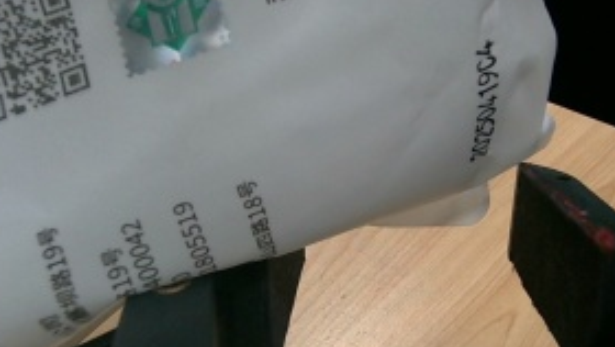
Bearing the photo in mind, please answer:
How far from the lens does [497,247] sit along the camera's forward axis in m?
0.242

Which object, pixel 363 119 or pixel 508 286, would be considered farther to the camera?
pixel 508 286

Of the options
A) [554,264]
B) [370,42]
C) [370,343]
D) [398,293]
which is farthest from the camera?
[398,293]

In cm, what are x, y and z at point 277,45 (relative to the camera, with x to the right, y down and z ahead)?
(-0.3, -1.4, 5.3)

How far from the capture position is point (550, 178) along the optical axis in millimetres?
83

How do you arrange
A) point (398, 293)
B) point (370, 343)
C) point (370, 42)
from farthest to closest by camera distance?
point (398, 293) → point (370, 343) → point (370, 42)

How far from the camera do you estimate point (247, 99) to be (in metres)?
0.053

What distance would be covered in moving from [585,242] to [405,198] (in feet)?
0.099

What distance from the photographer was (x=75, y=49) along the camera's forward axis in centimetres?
5.3

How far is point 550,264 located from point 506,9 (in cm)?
4.5

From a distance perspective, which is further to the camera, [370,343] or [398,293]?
[398,293]

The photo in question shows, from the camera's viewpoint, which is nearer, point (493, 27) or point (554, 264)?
point (493, 27)

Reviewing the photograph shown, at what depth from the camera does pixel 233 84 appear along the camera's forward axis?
0.053 metres

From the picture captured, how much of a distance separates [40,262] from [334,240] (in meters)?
0.199

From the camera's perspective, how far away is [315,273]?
229 millimetres

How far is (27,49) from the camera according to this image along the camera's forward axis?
0.054 metres

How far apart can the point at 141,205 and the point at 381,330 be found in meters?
0.168

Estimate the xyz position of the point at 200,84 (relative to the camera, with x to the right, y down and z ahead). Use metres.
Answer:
(-0.011, -0.010, 0.054)

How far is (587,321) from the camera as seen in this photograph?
0.066 meters

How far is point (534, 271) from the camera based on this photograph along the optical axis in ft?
0.270

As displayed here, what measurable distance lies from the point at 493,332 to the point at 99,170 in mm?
191

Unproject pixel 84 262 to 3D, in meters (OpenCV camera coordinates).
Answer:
(-0.024, 0.010, 0.055)
